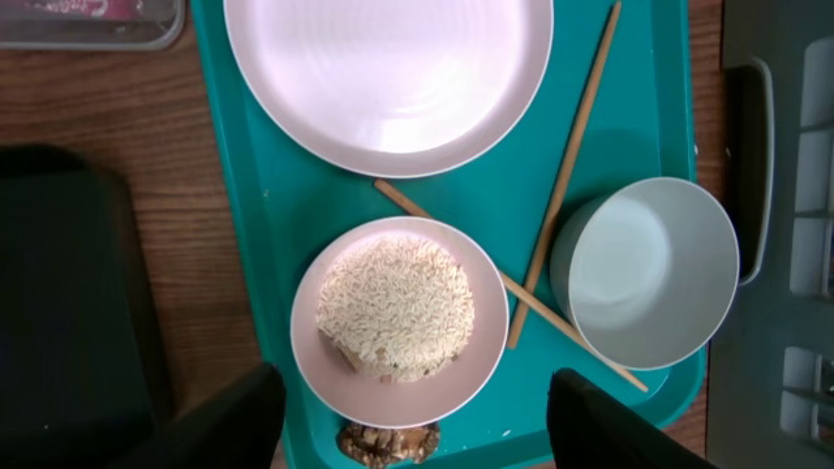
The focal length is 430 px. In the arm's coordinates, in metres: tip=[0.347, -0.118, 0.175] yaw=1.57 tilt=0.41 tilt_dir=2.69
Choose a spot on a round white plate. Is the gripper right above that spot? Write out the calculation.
Round white plate: at (395, 82)
Where the gripper would land: (365, 266)
Offset right in the picture ≈ 0.019 m
Offset up in the picture ≈ 0.111 m
Picture right, in the arm's axes = (cos(yaw), sin(yaw)) = (cos(1.57), sin(1.57)) = (0.001, 1.000)
Picture up, in the arm's axes = (-sin(yaw), cos(yaw)) = (-1.000, 0.001)
Move = offset right · picture right + offset up · picture up = 0.019 · (0.001, 1.000) + 0.111 · (-1.000, 0.001) = (-0.111, 0.019) m
New position = tip + move = (0.347, -0.118) + (-0.111, 0.019) = (0.236, -0.099) m
Distance to move = √((-0.111)² + 0.019²) = 0.113 m
Lined up (within 0.02 m)? 0.113 ≥ 0.02, so no
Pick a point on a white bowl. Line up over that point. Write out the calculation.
White bowl: at (644, 258)
Where the gripper would land: (365, 266)
Offset right in the picture ≈ 0.198 m
Offset up in the picture ≈ -0.001 m
Picture right, in the arm's axes = (cos(yaw), sin(yaw)) = (cos(1.57), sin(1.57)) = (0.001, 1.000)
Picture up, in the arm's axes = (-sin(yaw), cos(yaw)) = (-1.000, 0.001)
Move = offset right · picture right + offset up · picture up = 0.198 · (0.001, 1.000) + (-0.001) · (-1.000, 0.001) = (0.001, 0.198) m
New position = tip + move = (0.347, -0.118) + (0.001, 0.198) = (0.348, 0.080) m
Distance to move = √(0.001² + 0.198²) = 0.198 m
Lined up before moving (within 0.02 m)? 0.198 ≥ 0.02, so no
